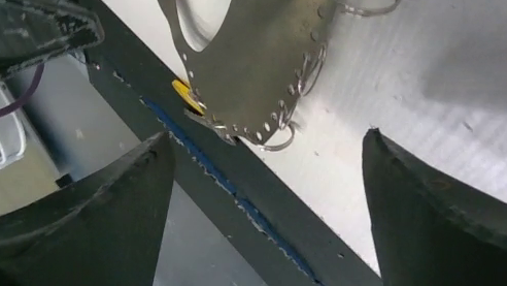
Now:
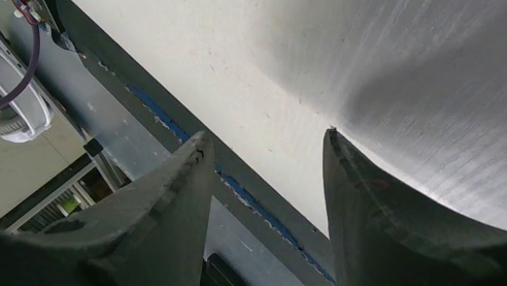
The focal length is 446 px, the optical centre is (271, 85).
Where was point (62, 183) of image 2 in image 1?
hidden
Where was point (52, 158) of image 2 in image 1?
[0, 205]
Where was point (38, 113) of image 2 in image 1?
[14, 140]
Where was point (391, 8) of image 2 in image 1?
out of view
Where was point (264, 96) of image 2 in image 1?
[329, 87]
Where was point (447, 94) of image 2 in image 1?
out of view
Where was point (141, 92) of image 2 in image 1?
[159, 103]
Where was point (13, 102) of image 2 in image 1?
out of view
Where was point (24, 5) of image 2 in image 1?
hidden
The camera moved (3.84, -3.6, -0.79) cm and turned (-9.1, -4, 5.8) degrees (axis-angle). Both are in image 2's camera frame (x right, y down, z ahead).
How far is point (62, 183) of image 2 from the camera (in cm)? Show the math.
Same point in image 1: hidden, so can't triangulate
Depth by eye ≈ 263.4 cm
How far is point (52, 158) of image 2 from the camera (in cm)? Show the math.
Same point in image 1: (0, 205)
Lens distortion: small
Corrected for the turn = (0, 205) rotated by (9.1, 4, -5.8) degrees = (58, 152)
Parallax in x = 58 - 52 = 6 px, too small to triangulate
Depth by eye ≈ 270.0 cm
